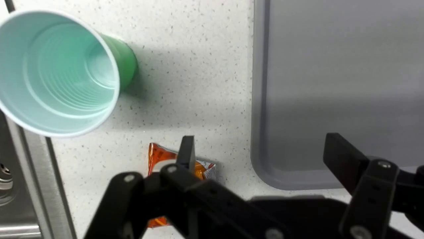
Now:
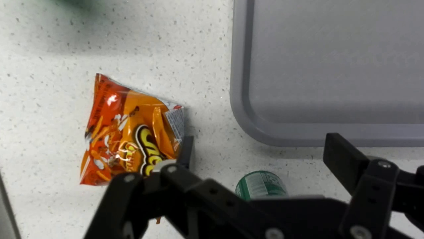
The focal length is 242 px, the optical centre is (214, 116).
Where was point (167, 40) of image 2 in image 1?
[201, 116]
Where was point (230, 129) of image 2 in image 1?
[249, 177]
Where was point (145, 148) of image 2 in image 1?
hidden
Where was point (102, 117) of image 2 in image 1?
hidden
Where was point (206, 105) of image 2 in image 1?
[231, 160]
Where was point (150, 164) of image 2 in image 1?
hidden
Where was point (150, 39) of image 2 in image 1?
[189, 116]
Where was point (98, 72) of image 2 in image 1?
[150, 141]
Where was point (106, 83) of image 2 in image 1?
[158, 151]
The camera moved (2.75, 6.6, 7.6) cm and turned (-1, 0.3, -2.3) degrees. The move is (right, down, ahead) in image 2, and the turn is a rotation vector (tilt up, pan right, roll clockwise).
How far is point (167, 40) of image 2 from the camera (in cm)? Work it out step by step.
Same point in image 1: (201, 116)
Lens distortion: small
With the camera's turn undone = (201, 116) rotated by (1, -0.3, 2.3) degrees = (200, 111)
Parallax in y = 111 - 40 = 71 px
Pixels from centre = 111 - 116 = -5 px
Depth = (focal length · move down - pixels from centre · move ahead) / parallax = (242 · 6.6 - (-5) · 7.6) / 71 = (1597.2 - (-38)) / 71 = 1635.2 / 71 = 23.0 cm
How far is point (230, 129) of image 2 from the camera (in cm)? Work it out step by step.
Same point in image 1: (249, 177)
Lens distortion: small
With the camera's turn undone = (249, 177) rotated by (1, -0.3, 2.3) degrees = (245, 174)
Parallax in y = 174 - 129 = 45 px
Pixels from centre = 174 - 116 = 58 px
Depth = (focal length · move down - pixels from centre · move ahead) / parallax = (242 · 6.6 - 58 · 7.6) / 45 = (1597.2 - 440.8) / 45 = 1156.4 / 45 = 25.7 cm
